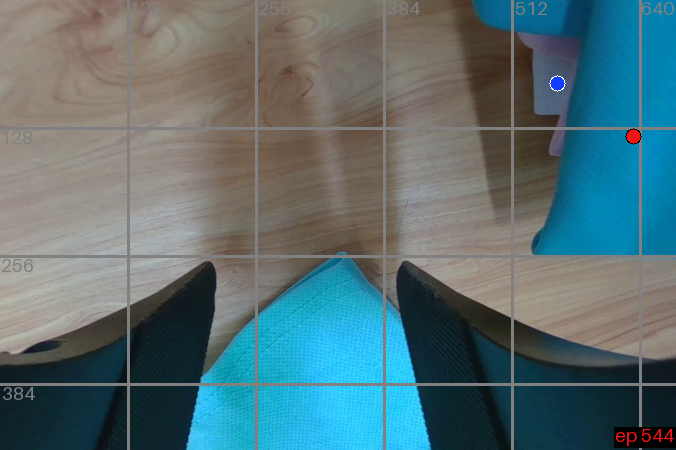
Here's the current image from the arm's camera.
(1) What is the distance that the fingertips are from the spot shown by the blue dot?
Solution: 4.0 in
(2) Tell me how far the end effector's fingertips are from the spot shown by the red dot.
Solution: 4.0 in
